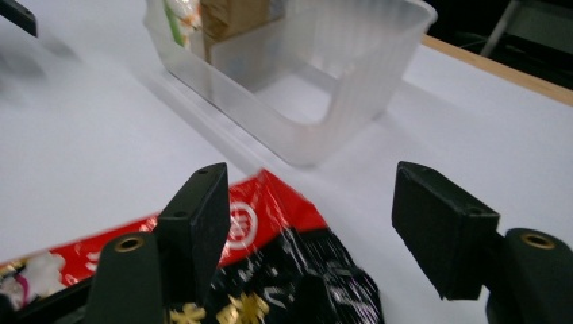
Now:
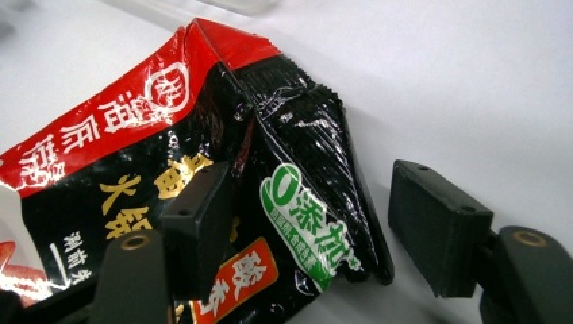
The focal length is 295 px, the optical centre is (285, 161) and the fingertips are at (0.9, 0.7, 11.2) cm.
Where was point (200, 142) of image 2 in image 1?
[259, 286]
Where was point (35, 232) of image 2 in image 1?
out of view
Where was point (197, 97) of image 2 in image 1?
[263, 246]
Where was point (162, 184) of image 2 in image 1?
[224, 321]
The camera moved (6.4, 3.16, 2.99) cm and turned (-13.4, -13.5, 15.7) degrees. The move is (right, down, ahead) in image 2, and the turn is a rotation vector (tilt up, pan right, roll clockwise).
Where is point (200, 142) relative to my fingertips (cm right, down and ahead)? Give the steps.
Match in image 1: (259, 286)
Lens distortion: small
Without the rotation = (259, 286) rotated by (13.4, 13.5, -15.7) degrees = (352, 206)
Parallax in x = 352 - 200 = 152 px
Pixels from centre = 352 - 285 = 67 px
Depth = (focal length × move right - pixels from centre × move ahead) / parallax = (295 × 6.4 - 67 × 2.99) / 152 = (1888 - 200.33) / 152 = 1687.67 / 152 = 11.1 cm
Right of the camera = (x - centre x) × depth / focal length = (200 - 285) × 11.1 / 295 = -3.2 cm
Down from the camera = (y - centre y) × depth / focal length = (142 - 161) × 11.1 / 295 = -0.7 cm
From the fingertips = (right, down, depth) - fingertips = (-3.2, -0.7, 11.1) - (0.9, 0.7, 11.2) = (-4.1, -1.4, -0.1) cm
Between the fingers? maybe
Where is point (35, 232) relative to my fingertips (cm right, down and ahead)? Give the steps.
Match in image 1: out of view, so can't triangulate
Estimated depth ≈ 10.7 cm
Right of the camera = (x - centre x) × depth / focal length = (35 - 285) × 10.7 / 295 = -9.1 cm
Down from the camera = (y - centre y) × depth / focal length = (232 - 161) × 10.7 / 295 = 2.6 cm
From the fingertips = (right, down, depth) - fingertips = (-9.1, 2.6, 10.7) - (0.9, 0.7, 11.2) = (-10.0, 1.9, -0.5) cm
Between the fingers? no
